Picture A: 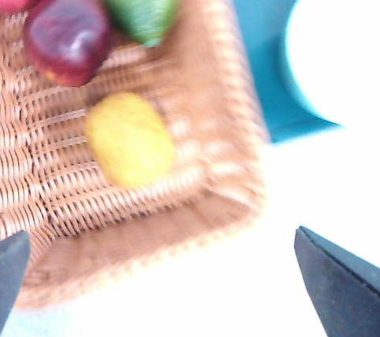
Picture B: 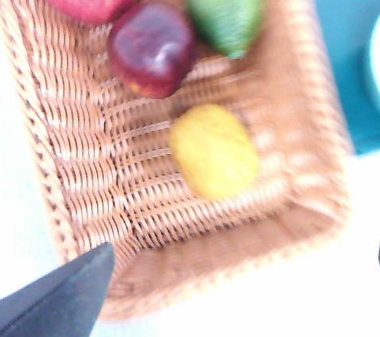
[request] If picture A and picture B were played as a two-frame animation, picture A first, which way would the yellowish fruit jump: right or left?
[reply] right
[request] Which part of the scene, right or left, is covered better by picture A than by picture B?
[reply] right
